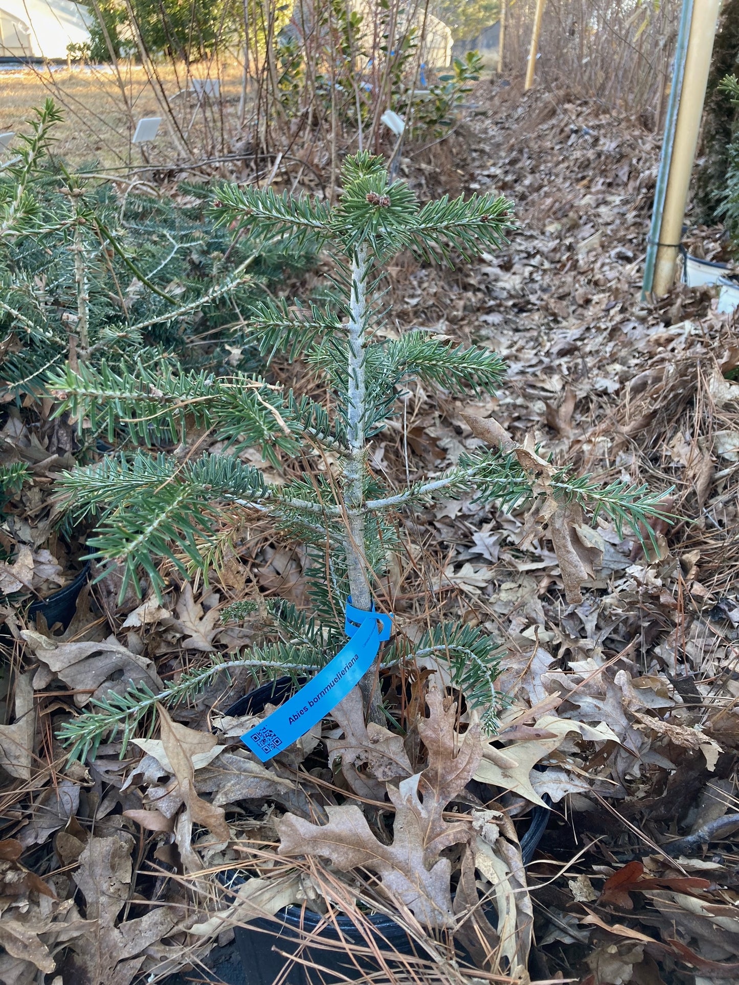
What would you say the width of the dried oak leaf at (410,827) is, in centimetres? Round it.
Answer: about 9 centimetres
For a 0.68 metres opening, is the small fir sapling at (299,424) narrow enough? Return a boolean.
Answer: true
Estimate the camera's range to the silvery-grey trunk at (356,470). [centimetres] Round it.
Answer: about 55 centimetres
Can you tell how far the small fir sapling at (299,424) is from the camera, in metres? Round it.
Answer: about 0.51 metres
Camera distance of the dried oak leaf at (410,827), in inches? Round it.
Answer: about 21 inches
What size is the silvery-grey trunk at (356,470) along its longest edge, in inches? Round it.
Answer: about 12 inches
